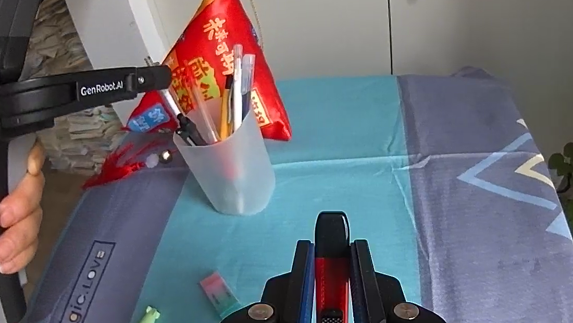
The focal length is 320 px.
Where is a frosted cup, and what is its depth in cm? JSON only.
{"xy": [234, 170], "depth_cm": 26.2}
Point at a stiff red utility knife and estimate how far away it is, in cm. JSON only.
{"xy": [332, 248], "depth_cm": 11.3}
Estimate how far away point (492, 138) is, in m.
0.331
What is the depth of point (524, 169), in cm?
29.3
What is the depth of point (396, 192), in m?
0.300
